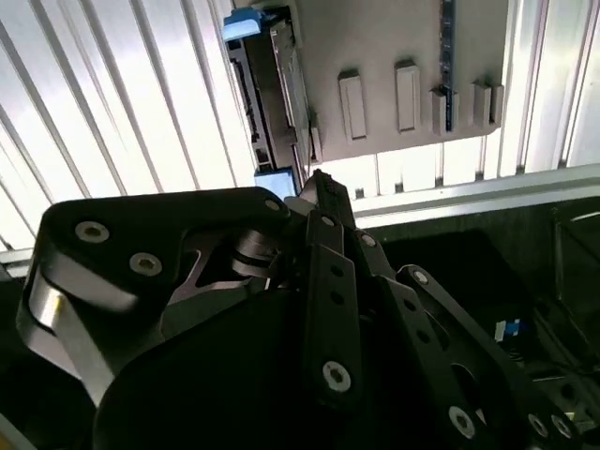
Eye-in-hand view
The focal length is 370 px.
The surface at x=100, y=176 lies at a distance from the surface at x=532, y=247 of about 147.8 cm.
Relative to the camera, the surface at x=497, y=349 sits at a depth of 9.9 cm.
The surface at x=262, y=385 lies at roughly 6.5 cm from the camera.
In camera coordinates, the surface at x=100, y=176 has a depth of 37.2 cm.
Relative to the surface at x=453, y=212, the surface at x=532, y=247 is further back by 98.9 cm.
